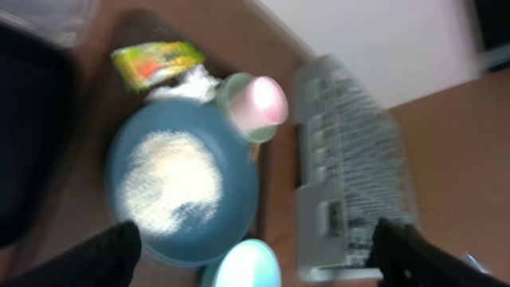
Given a 4.9 cm finger opening, is the pink cup narrow enough? Write 1 for yes and 0 for no.
0
Camera directions only: what left/right, up/down and forward/back move takes the pink cup located at (x=257, y=106) to the dark-blue bowl located at (x=195, y=245)? (Unit: cm)
left by 7.9, down by 18.3, back by 5.0
